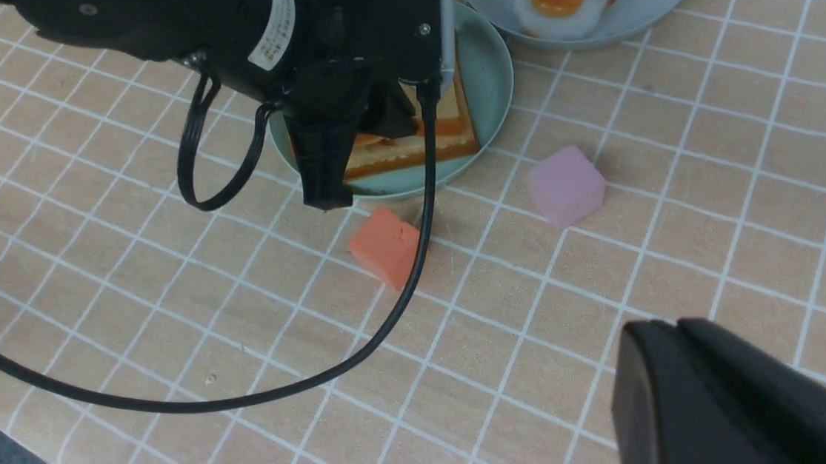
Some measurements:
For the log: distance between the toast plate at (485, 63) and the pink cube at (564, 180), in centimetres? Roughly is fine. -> 13 cm
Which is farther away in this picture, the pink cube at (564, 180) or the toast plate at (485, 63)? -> The toast plate
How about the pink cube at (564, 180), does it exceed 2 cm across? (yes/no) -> Yes
